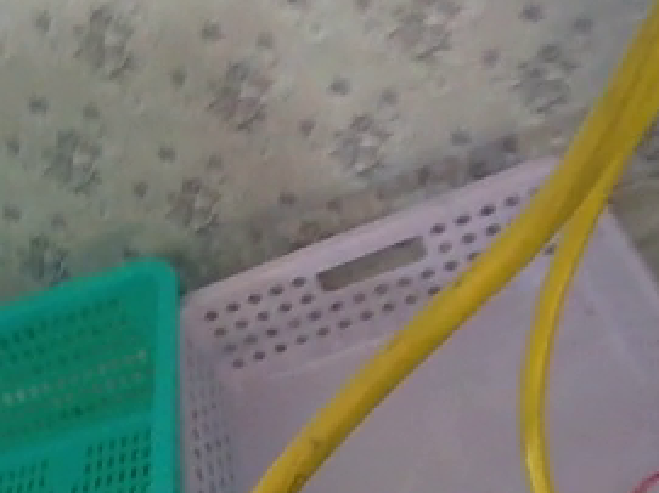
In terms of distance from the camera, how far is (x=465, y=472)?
1.739 ft

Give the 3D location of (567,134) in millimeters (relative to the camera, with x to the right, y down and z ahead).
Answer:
(147, -69, 635)

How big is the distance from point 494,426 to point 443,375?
51 mm

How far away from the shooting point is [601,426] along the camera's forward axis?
0.526 meters

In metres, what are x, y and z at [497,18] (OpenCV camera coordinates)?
(0.094, -0.130, 0.580)

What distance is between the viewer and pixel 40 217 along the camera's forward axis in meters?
0.627

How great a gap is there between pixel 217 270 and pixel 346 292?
0.114m

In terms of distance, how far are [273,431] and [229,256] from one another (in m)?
0.136

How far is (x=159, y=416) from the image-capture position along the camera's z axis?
1.614 feet

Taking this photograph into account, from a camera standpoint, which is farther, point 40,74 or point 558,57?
point 558,57

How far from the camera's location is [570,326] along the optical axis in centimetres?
58.3

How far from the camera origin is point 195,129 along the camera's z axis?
60.0 cm

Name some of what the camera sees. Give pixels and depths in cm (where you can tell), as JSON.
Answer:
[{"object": "yellow cable", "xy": [606, 151]}, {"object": "lilac basket", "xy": [451, 477], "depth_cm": 53.1}]

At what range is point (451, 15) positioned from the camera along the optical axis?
0.575 m

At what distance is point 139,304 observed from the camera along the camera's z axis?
1.969ft

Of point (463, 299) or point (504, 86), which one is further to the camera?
point (504, 86)

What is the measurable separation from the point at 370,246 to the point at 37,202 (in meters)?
0.223

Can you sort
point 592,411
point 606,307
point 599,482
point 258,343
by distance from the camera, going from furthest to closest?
1. point 258,343
2. point 606,307
3. point 592,411
4. point 599,482
